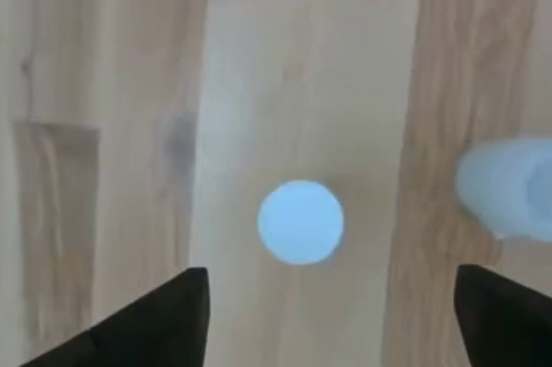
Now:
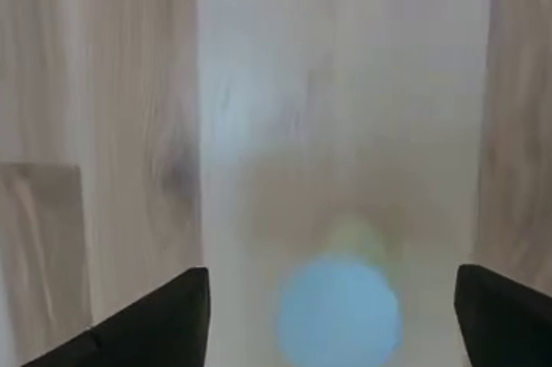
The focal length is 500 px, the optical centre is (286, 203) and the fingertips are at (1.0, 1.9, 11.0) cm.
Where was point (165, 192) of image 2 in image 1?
[166, 155]
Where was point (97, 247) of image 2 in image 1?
[106, 196]
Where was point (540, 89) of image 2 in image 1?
[446, 97]
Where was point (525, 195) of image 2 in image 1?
[432, 172]
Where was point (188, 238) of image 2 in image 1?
[181, 191]
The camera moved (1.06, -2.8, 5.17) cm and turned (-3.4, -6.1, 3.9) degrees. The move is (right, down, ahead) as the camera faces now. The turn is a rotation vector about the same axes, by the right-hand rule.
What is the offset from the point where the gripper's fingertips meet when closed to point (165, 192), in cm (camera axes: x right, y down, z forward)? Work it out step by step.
In image 1: (166, 155)
Lens distortion: small
Without the rotation = (166, 155) rotated by (3.4, 6.1, -3.9) degrees = (217, 133)
Shift in y = 133 - 192 = -59 px
Pixels from centre = 133 - 203 = -70 px
Depth = (focal length · move down - pixels from centre · move ahead) / shift = (500 · (-2.8) - (-70) · 5.17) / (-59) = (-1400 - (-361.9)) / (-59) = -1038.1 / (-59) = 17.6 cm
Right of the camera = (x - centre x) · depth / focal length = (165 - 286) · 17.6 / 500 = -4.3 cm
Down from the camera = (y - centre y) · depth / focal length = (192 - 203) · 17.6 / 500 = -0.4 cm
Offset = (right, down, depth) - fingertips = (-4.3, -0.4, 17.6) - (1.0, 1.9, 11.0) = (-5.3, -2.3, 6.6) cm
Would closing now pinch that exact spot? no
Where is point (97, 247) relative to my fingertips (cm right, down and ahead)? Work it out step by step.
In image 1: (106, 196)
Lens distortion: small
Without the rotation = (106, 196) rotated by (3.4, 6.1, -3.9) degrees = (163, 177)
Shift in y = 177 - 247 = -70 px
Pixels from centre = 177 - 203 = -26 px
Depth = (focal length · move down - pixels from centre · move ahead) / shift = (500 · (-2.8) - (-26) · 5.17) / (-70) = (-1400 - (-134.42)) / (-70) = -1265.58 / (-70) = 18.1 cm
Right of the camera = (x - centre x) · depth / focal length = (97 - 286) · 18.1 / 500 = -6.8 cm
Down from the camera = (y - centre y) · depth / focal length = (247 - 203) · 18.1 / 500 = 1.6 cm
Offset = (right, down, depth) - fingertips = (-6.8, 1.6, 18.1) - (1.0, 1.9, 11.0) = (-7.8, -0.3, 7.1) cm
Would closing now pinch that exact spot? no
